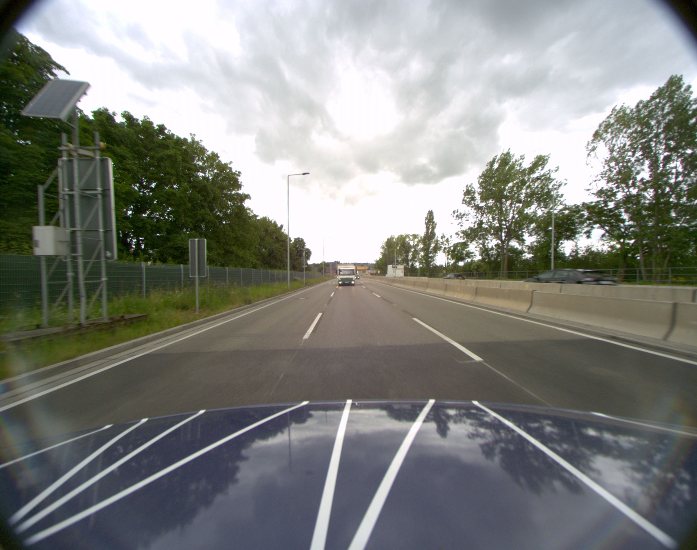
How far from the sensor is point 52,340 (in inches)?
193

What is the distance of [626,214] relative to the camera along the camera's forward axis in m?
22.6

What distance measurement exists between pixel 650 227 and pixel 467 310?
81.8 ft

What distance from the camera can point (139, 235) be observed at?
16.7m

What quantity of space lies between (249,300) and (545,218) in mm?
39812

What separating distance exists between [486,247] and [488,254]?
2.04m

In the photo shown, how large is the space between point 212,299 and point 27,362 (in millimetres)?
7581

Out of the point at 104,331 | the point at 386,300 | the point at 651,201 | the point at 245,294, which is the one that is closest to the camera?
the point at 104,331

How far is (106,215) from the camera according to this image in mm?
5937

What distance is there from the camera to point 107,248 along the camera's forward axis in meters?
5.97

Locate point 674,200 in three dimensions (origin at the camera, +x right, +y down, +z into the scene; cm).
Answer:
(2771, -659, 2088)

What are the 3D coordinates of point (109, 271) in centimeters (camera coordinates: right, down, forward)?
(-908, -23, 927)

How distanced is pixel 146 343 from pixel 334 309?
279 inches

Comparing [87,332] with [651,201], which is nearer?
[87,332]

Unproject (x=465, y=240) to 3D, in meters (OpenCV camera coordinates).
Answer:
(22.17, -7.06, 46.83)

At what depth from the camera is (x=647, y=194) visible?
21187 mm

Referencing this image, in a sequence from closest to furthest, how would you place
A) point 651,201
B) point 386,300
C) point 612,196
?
1. point 386,300
2. point 651,201
3. point 612,196

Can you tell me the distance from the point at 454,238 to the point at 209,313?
6547cm

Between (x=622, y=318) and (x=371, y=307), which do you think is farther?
(x=371, y=307)

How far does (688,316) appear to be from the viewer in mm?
4454

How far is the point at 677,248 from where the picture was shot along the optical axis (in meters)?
21.3

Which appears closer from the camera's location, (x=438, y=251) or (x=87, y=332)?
(x=87, y=332)

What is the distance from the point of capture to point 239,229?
85.4 feet
